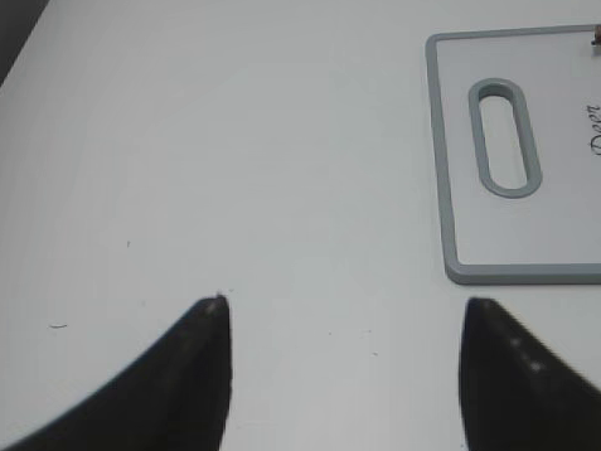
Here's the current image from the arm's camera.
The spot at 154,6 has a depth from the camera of 0.588 m.
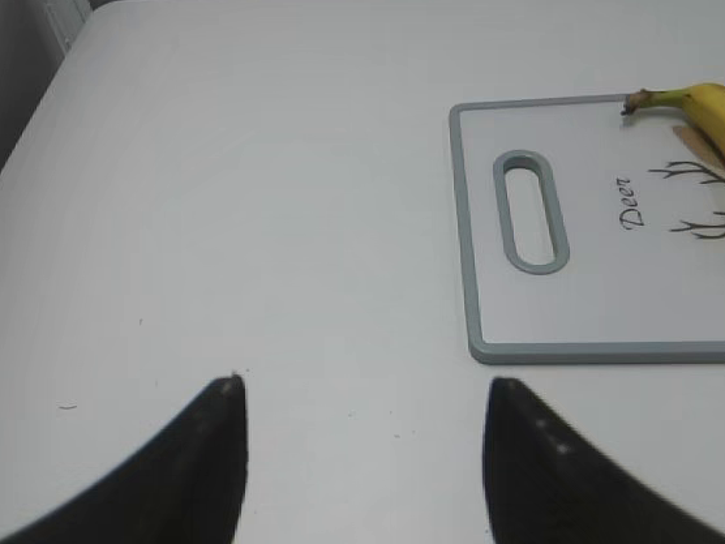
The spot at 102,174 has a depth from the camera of 0.510 m.
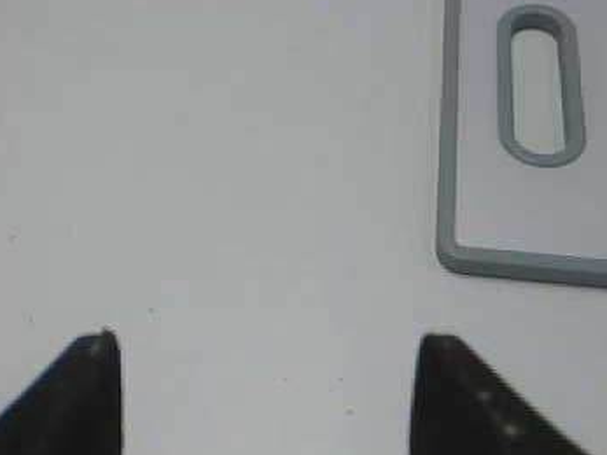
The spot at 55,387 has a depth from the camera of 0.100 m.
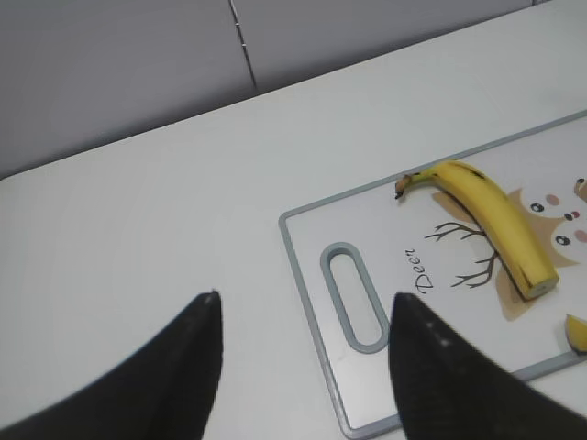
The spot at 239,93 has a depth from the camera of 0.645 m.
